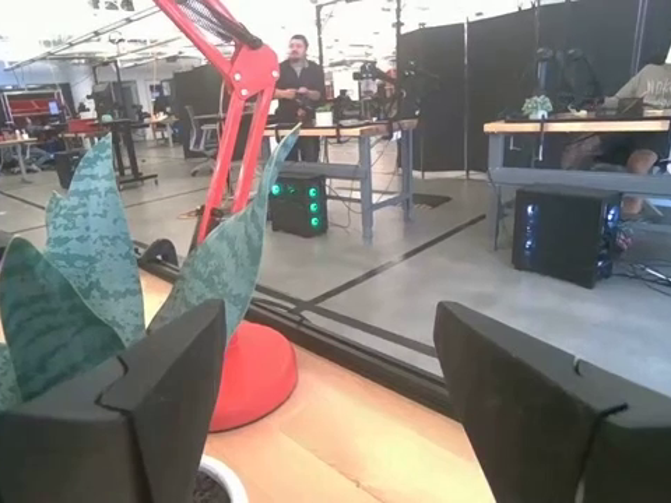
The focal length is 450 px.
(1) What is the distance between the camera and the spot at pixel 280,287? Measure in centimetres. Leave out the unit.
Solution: 272.3
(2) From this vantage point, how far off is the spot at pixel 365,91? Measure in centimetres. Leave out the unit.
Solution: 366.0
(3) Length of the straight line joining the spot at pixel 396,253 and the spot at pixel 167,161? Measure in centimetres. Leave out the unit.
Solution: 285.2
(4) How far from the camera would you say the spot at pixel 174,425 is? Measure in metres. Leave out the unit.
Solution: 0.070
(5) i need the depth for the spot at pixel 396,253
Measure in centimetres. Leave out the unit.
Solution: 318.7
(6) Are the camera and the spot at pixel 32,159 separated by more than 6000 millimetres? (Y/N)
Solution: N
